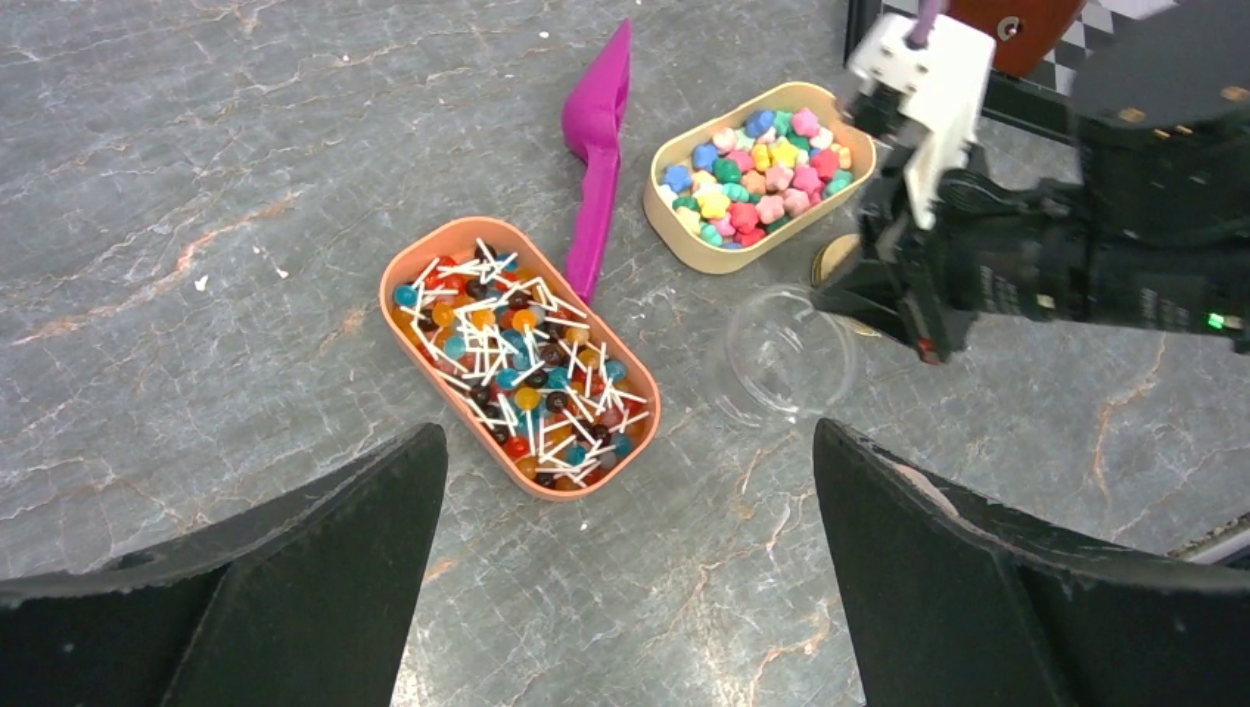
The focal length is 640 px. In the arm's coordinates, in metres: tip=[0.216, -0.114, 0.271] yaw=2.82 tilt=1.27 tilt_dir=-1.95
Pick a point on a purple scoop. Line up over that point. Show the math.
Purple scoop: pixel (591, 114)
Where the gripper would land: (550, 543)
Offset right in the picture ≈ 0.012 m
Offset up in the picture ≈ 0.286 m
Picture right, in the arm's axes = (cos(yaw), sin(yaw)) = (cos(2.82), sin(2.82)) = (-0.949, 0.316)
Picture up, in the arm's axes = (-sin(yaw), cos(yaw)) = (-0.316, -0.949)
Move = offset right × picture right + offset up × picture up = 0.012 × (-0.949, 0.316) + 0.286 × (-0.316, -0.949) = (-0.102, -0.268) m
New position = tip + move = (0.216, -0.114) + (-0.102, -0.268) = (0.114, -0.382) m
Length of the move = √((-0.102)² + (-0.268)²) = 0.287 m
Lined up before the move (within 0.02 m)? 0.287 ≥ 0.02, so no
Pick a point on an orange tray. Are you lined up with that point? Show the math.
Orange tray: pixel (453, 242)
Where the gripper would land: (550, 543)
Offset right in the picture ≈ -0.074 m
Offset up in the picture ≈ 0.188 m
Picture right, in the arm's axes = (cos(yaw), sin(yaw)) = (cos(2.82), sin(2.82)) = (-0.949, 0.316)
Picture up, in the arm's axes = (-sin(yaw), cos(yaw)) = (-0.316, -0.949)
Move = offset right × picture right + offset up × picture up = -0.074 × (-0.949, 0.316) + 0.188 × (-0.316, -0.949) = (0.011, -0.202) m
New position = tip + move = (0.216, -0.114) + (0.011, -0.202) = (0.227, -0.316) m
Length of the move = √(0.011² + (-0.202)²) = 0.202 m
Lined up (within 0.02 m)? 0.202 ≥ 0.02, so no
